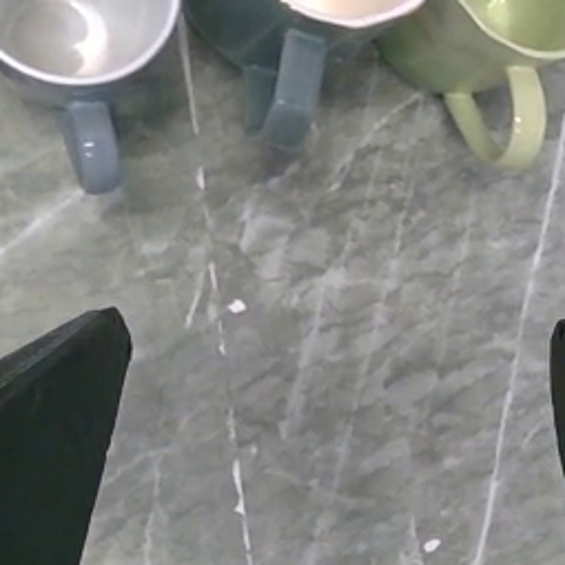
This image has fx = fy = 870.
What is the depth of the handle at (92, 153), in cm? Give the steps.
True span ~ 3.1 cm
Edge pixels: (83, 103), (101, 194)
Span in the image = sqrt((101 - 83)**2 + (194 - 103)**2) = 93 px
Distance = focal length * true span / span in the image = 870 * 3.1 / 93 = 29.0 cm
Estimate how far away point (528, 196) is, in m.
0.431
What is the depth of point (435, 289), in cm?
40.8
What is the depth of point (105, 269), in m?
0.354
